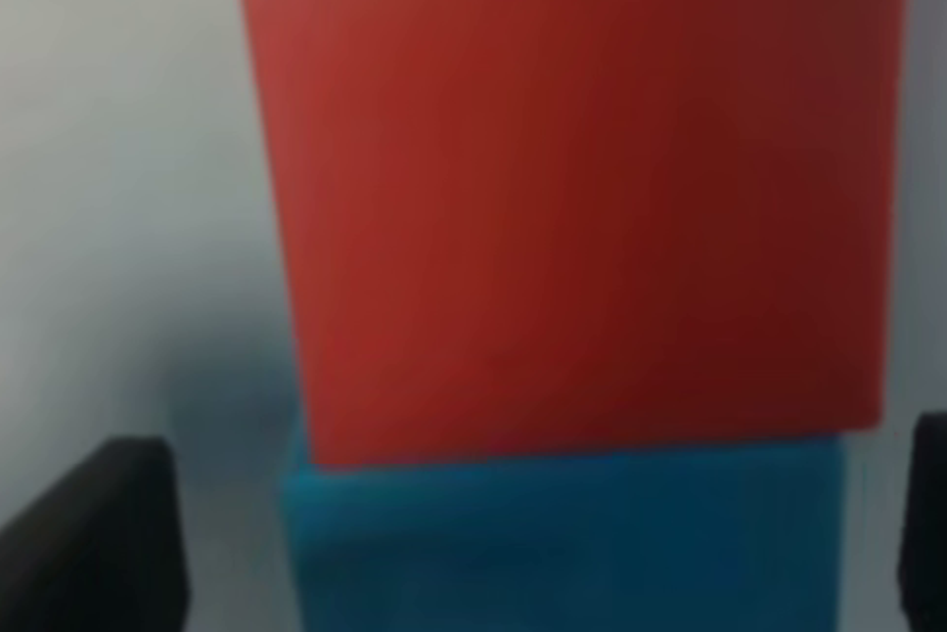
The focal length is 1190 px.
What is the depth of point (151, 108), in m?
0.118
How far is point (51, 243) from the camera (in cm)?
12.3
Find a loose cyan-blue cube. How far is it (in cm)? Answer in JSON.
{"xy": [556, 542], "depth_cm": 8.7}
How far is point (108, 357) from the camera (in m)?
0.129
